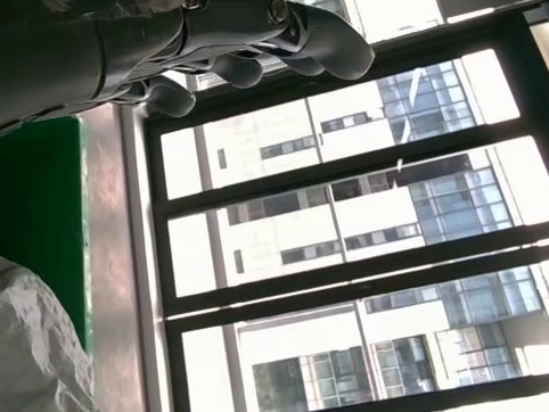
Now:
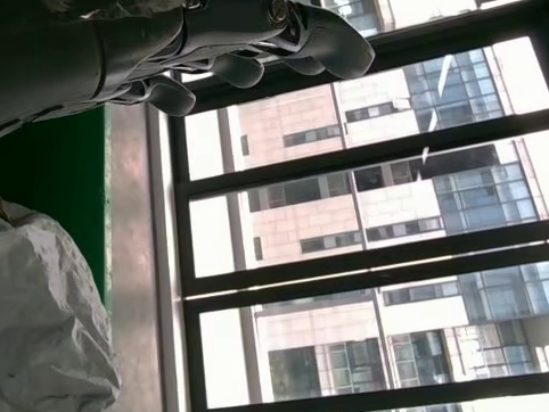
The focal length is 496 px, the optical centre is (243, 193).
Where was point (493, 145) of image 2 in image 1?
[465, 154]
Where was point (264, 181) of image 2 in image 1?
[243, 197]
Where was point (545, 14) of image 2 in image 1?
[507, 27]
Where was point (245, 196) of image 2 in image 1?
[224, 211]
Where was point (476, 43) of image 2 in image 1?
[444, 56]
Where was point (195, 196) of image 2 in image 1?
[173, 214]
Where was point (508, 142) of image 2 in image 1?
[480, 150]
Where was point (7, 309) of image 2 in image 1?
out of view
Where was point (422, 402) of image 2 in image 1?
out of view
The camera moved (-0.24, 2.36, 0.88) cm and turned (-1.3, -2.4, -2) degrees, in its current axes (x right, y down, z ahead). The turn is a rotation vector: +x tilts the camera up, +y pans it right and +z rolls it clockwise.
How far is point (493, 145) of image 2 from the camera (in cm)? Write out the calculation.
Same point in image 1: (465, 154)
Lens distortion: small
Corrected for the turn = (465, 154) rotated by (1.3, 2.4, 2) degrees = (492, 150)
Shift in y = 150 − 145 = 5 px, too small to triangulate
Depth by eye ≈ 242.4 cm
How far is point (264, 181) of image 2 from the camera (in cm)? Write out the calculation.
Same point in image 1: (243, 197)
Lens distortion: small
Corrected for the turn = (243, 197) rotated by (1.3, 2.4, 2) degrees = (264, 186)
Shift in y = 186 − 181 = 5 px, too small to triangulate
Depth by eye ≈ 281.9 cm
